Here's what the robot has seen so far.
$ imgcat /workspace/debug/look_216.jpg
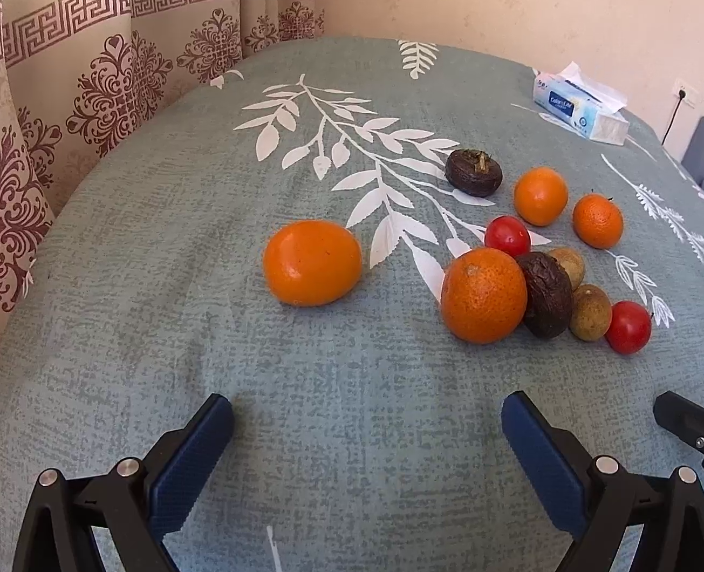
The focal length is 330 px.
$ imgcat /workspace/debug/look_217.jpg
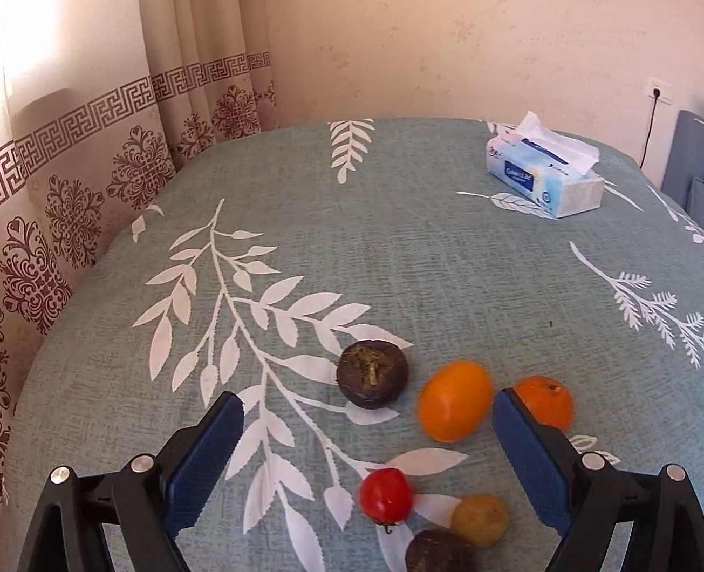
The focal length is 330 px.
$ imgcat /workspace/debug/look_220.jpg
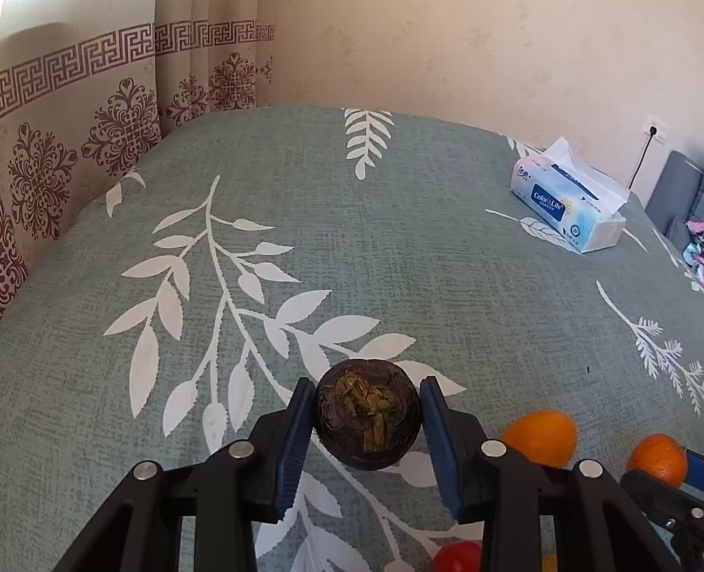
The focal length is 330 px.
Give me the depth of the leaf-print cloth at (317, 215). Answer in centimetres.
26.4 cm.

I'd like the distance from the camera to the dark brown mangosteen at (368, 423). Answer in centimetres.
10.3 cm.

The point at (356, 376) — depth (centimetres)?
11.2 cm.

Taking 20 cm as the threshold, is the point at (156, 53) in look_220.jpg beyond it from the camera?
Yes.

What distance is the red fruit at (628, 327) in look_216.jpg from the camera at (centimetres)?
12.1 cm.

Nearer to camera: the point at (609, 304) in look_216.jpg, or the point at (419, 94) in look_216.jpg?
The point at (609, 304) in look_216.jpg.

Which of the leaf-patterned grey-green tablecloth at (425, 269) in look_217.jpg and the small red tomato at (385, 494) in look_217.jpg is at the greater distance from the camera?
The leaf-patterned grey-green tablecloth.

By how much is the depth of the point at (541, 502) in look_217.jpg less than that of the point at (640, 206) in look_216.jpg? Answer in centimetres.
16.7 cm.

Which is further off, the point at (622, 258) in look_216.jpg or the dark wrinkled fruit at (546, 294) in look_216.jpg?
The point at (622, 258) in look_216.jpg.

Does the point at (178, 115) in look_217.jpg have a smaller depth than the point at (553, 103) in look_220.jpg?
Yes.

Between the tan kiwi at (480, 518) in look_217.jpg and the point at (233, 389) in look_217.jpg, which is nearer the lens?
The tan kiwi at (480, 518) in look_217.jpg.

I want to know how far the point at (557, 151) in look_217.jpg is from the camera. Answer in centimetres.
30.2 cm.

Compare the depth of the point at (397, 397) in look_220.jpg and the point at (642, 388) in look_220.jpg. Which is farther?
The point at (642, 388) in look_220.jpg.

